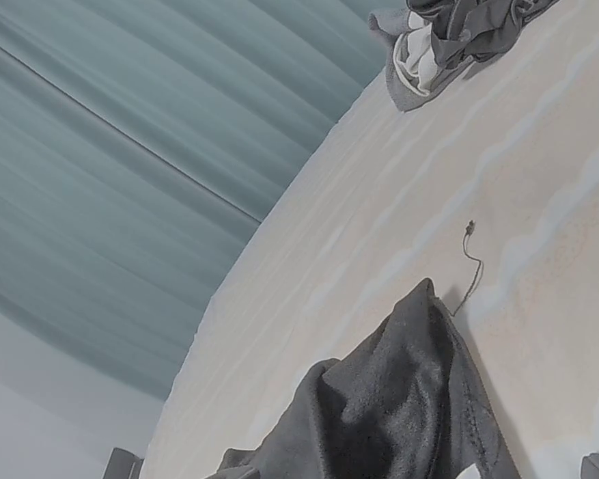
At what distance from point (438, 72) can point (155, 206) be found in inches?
67.00

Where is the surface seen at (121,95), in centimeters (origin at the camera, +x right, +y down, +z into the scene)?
(-83.2, -65.5, 158.4)

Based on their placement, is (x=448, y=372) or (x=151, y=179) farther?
(x=151, y=179)

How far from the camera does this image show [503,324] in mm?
113

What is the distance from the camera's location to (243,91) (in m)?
1.54

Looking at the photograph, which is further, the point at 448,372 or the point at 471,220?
the point at 471,220

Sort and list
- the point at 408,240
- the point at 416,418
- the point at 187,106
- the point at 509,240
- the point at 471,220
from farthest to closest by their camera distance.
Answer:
1. the point at 187,106
2. the point at 408,240
3. the point at 471,220
4. the point at 509,240
5. the point at 416,418

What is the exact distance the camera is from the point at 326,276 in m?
0.33

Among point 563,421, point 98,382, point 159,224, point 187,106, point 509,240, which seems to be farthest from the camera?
point 98,382

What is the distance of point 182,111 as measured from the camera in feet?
5.25

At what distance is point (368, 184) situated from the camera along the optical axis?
38.5 cm

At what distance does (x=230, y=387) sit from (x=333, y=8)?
4.797 feet

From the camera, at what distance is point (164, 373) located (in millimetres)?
2354

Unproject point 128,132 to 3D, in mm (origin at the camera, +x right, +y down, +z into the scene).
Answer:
(-814, -503, 1658)

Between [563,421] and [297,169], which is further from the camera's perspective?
[297,169]

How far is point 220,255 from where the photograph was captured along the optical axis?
190.5cm

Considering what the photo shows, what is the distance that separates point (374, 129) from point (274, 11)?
1141 millimetres

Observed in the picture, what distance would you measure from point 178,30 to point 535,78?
5.319ft

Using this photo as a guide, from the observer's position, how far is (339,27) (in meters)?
1.38

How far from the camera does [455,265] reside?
16.1cm

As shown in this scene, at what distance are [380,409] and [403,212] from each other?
168 mm

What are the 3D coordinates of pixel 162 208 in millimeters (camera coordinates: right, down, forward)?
(-685, -164, 1815)
